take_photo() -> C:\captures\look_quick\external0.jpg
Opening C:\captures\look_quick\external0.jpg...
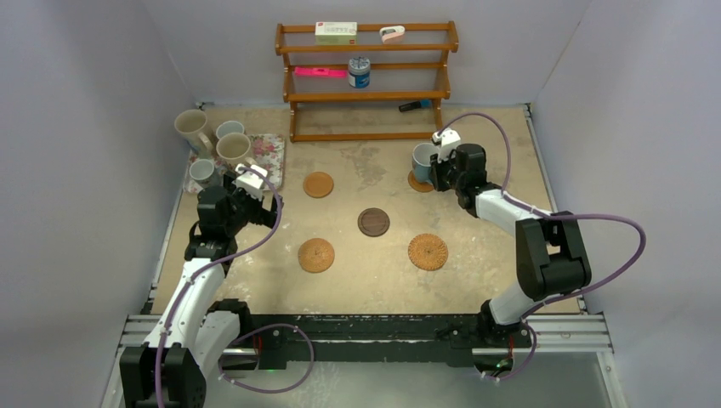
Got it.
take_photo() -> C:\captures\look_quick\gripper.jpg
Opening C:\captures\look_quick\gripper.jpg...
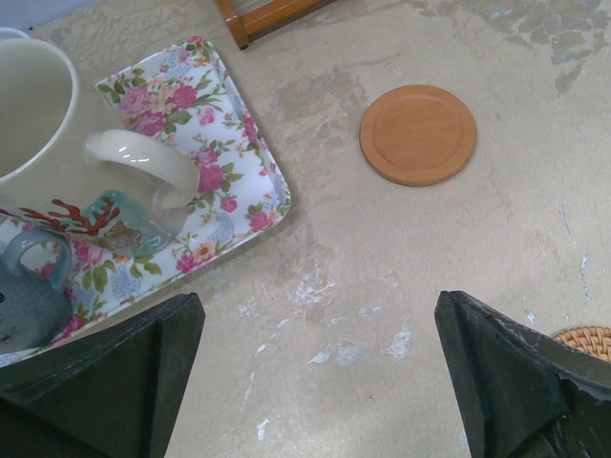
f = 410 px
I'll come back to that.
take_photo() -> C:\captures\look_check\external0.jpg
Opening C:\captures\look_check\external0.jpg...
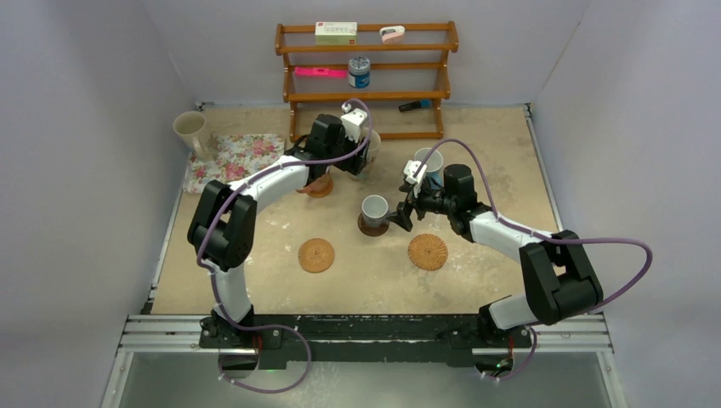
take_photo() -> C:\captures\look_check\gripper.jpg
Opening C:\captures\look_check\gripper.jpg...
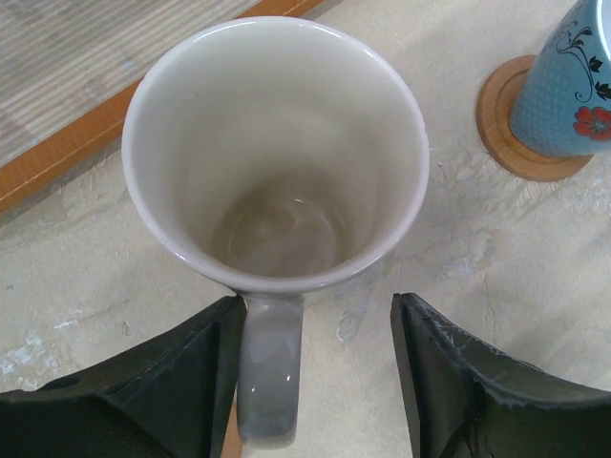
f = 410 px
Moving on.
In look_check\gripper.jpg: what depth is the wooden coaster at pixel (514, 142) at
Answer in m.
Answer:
0.265
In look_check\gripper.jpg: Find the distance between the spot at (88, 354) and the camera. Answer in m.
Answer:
0.252
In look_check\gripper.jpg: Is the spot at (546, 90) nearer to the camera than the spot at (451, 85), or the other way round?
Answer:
spot at (546, 90)
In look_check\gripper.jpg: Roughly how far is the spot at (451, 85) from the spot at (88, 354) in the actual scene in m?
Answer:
0.289
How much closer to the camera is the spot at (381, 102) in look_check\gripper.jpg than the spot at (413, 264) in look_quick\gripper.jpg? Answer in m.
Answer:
0.146
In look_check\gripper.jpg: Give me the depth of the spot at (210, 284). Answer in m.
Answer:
0.258
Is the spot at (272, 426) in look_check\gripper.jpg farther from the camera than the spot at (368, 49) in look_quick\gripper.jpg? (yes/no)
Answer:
no
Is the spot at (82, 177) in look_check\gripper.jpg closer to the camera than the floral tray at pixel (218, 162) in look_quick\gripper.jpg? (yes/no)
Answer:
yes
